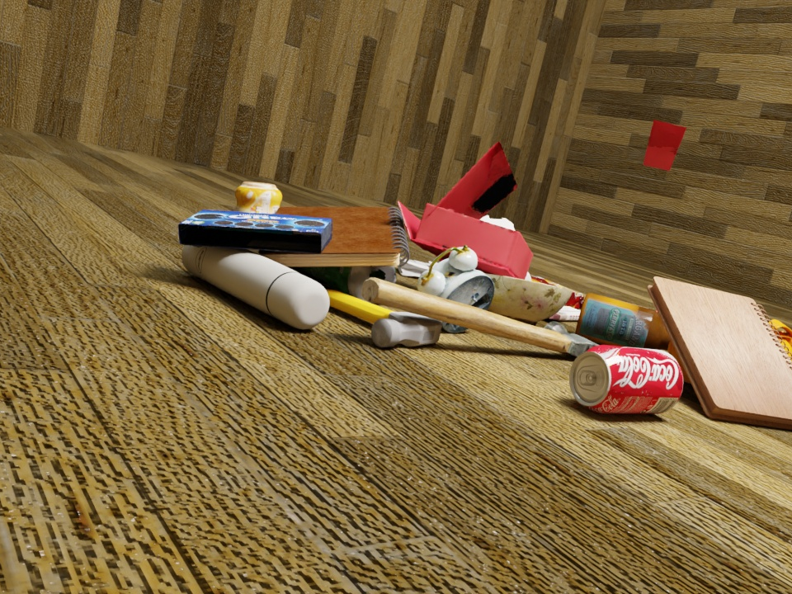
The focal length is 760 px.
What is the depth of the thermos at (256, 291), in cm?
80.4
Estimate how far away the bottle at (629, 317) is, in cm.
106.4
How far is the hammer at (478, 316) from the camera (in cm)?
84.3
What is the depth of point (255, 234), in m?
0.82
